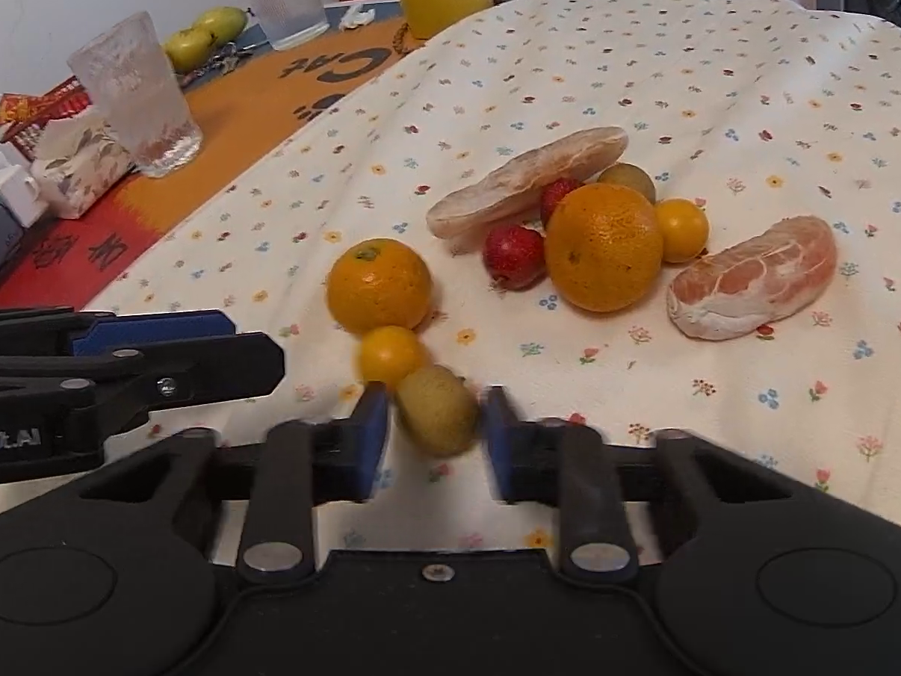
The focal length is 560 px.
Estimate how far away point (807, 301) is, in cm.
16.1
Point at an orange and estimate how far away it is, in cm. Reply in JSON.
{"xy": [377, 286], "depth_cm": 19.5}
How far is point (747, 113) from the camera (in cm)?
23.9
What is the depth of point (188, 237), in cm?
31.2
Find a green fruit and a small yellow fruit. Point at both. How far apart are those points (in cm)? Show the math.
Green fruit: pixel (437, 413), depth ≈ 15.4 cm
Small yellow fruit: pixel (391, 355), depth ≈ 17.9 cm
Offset in the image plane ≈ 2.0 cm
Depth offset = 17.9 - 15.4 = 2.5 cm
Total distance = sqrt(offset in the image plane^2 + depth offset^2) = sqrt(2.0^2 + 2.5^2) = 3.2 cm
